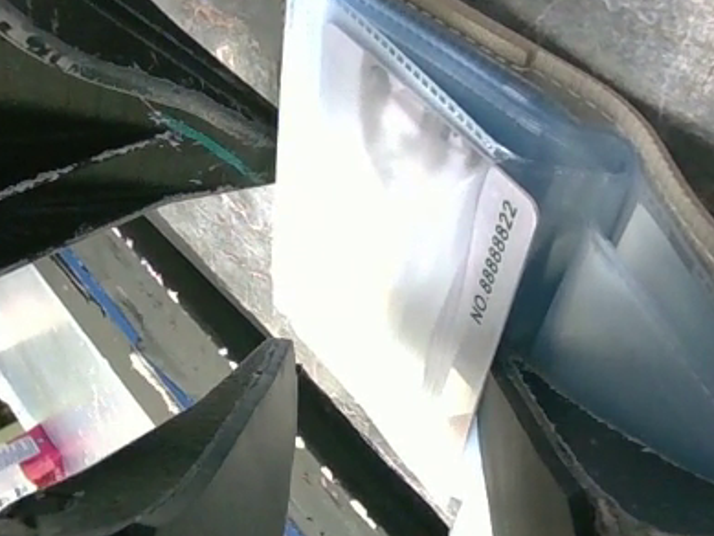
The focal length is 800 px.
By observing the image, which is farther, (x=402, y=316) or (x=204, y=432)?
(x=402, y=316)

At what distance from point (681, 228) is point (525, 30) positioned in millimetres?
37

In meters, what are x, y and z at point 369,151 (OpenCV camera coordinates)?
(0.002, -0.020, 0.134)

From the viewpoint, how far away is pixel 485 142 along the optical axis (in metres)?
0.111

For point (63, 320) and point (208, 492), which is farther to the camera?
point (63, 320)

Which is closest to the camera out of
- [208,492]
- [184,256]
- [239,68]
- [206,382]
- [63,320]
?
[208,492]

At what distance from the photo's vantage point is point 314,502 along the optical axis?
0.885 ft

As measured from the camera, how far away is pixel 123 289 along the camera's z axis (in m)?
0.342

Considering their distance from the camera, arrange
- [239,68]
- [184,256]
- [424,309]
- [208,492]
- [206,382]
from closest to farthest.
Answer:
1. [208,492]
2. [424,309]
3. [239,68]
4. [184,256]
5. [206,382]

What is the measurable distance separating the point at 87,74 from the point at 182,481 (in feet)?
0.217

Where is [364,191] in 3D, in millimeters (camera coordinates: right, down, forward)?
(1, -13, 141)

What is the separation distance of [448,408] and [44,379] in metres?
0.517

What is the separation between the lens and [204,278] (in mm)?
281

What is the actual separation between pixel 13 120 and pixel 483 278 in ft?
0.271

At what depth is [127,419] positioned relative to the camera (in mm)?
431

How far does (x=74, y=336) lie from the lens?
1.477ft

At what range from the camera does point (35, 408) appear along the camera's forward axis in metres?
0.726

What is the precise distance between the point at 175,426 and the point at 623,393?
0.198 feet

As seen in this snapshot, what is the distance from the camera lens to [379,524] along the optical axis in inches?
9.31

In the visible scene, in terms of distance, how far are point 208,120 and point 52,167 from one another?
29mm

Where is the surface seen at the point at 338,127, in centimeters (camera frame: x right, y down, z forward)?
(-0.3, -2.5, 13.9)

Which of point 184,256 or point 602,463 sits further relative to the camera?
point 184,256

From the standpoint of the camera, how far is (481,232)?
0.117 m
